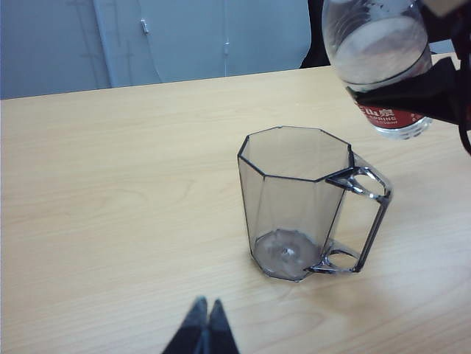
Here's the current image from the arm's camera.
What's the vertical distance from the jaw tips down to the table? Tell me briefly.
The fingertips are 13.2 centimeters off the table.
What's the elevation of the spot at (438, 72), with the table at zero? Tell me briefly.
The spot at (438, 72) is 14.4 centimeters above the table.
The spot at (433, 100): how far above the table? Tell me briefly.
Relative to the table, the height of the spot at (433, 100) is 12.4 centimeters.
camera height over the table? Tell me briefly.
The camera is 21.6 centimeters above the table.
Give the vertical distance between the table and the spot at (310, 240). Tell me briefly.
Relative to the table, the height of the spot at (310, 240) is 4.4 centimeters.
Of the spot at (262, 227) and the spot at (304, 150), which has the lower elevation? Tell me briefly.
The one that's lower is the spot at (262, 227).
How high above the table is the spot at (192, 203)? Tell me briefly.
Measured up from the table, the spot at (192, 203) is at 0.0 centimeters.
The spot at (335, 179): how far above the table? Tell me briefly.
The spot at (335, 179) is 10.0 centimeters above the table.
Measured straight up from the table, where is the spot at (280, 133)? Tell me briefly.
Measured up from the table, the spot at (280, 133) is at 10.0 centimeters.
